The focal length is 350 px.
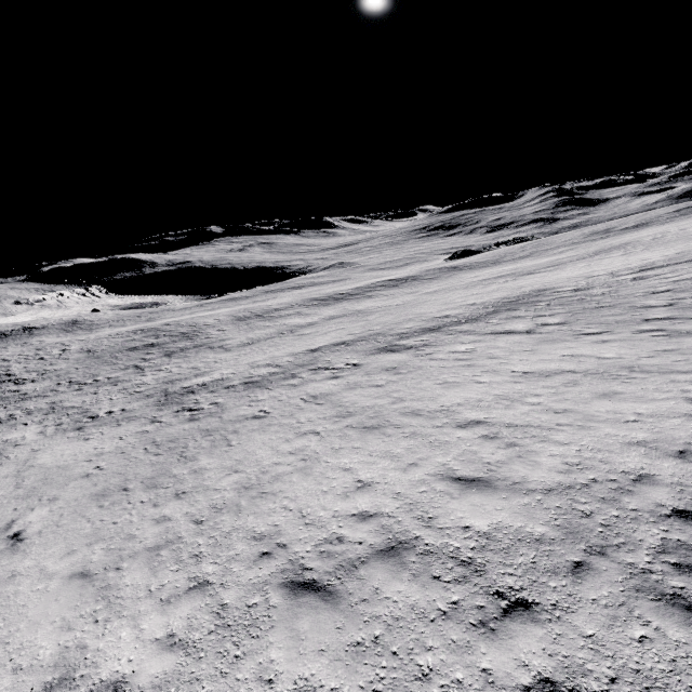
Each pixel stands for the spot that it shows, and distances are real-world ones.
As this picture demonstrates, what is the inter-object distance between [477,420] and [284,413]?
782 cm

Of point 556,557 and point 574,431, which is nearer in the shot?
point 556,557

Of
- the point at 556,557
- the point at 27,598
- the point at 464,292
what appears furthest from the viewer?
the point at 464,292

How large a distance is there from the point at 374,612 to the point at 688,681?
3.85 m

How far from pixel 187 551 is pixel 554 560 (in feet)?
24.8

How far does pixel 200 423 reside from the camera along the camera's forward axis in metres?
16.1

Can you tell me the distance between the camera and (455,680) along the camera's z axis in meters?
4.48

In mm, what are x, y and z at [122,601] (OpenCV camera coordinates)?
(-4535, 5194, 7027)

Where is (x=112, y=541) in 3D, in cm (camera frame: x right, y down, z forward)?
(-615, 515, 913)

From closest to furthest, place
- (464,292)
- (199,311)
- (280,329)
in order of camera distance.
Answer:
(464,292), (280,329), (199,311)

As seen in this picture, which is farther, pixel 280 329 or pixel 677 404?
pixel 280 329

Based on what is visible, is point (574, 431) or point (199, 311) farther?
point (199, 311)

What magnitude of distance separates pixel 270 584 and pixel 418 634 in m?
2.92

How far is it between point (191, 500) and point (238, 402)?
778 centimetres

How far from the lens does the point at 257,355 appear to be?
28.2 metres

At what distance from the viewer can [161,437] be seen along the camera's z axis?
1568 cm

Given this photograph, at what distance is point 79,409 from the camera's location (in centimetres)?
2455

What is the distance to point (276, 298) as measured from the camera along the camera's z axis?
74750mm

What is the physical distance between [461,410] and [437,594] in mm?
6498

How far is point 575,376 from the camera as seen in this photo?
11844 mm

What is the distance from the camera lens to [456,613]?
17.3ft

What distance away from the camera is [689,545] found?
18.1 feet

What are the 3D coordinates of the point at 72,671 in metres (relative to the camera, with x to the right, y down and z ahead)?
(-4.58, 5.47, 5.80)
